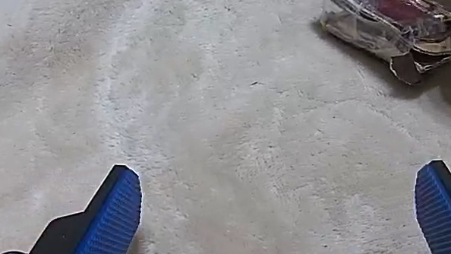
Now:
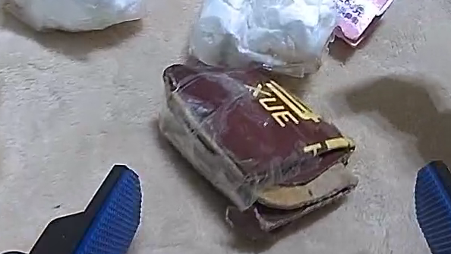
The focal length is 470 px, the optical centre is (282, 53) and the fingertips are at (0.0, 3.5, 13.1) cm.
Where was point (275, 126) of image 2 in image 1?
[411, 4]
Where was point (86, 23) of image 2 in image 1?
out of view
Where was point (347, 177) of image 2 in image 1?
out of view
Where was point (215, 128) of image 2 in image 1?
[372, 5]
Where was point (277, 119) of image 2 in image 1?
[411, 1]
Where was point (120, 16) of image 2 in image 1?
out of view
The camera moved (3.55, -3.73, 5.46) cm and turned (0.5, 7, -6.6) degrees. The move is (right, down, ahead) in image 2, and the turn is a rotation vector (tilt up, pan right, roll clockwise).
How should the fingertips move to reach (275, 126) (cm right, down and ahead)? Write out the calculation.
Match in image 1: (411, 4)
Lens distortion: small
Without the rotation = (411, 4) rotated by (-0.5, -7, 6.6) degrees = (355, 21)
Parallax in y = 21 - 126 = -105 px
Pixels from centre = 21 - 53 = -32 px
Depth = (focal length · move down - pixels from centre · move ahead) / parallax = (470 · (-3.73) - (-32) · 5.46) / (-105) = (-1753.1 - (-174.72)) / (-105) = -1578.38 / (-105) = 15.0 cm
Right of the camera = (x - centre x) · depth / focal length = (275 - 282) · 15.0 / 470 = -0.2 cm
Down from the camera = (y - centre y) · depth / focal length = (126 - 53) · 15.0 / 470 = 2.3 cm
Offset = (right, down, depth) - fingertips = (-0.2, 2.3, 15.0) - (0.0, 3.5, 13.1) = (-0.2, -1.2, 1.9) cm
If I closed now, would that point be between the fingertips? no
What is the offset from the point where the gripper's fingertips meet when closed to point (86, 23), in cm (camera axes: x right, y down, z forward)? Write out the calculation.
Match in image 1: out of view, so can't triangulate
Estimated depth ≈ 16.5 cm
Right of the camera ≈ -7.3 cm
Down from the camera ≈ -1.1 cm
Offset = (right, down, depth) - fingertips = (-7.3, -1.1, 16.5) - (0.0, 3.5, 13.1) = (-7.3, -4.6, 3.4) cm
If I closed now, would that point be between the fingertips? no
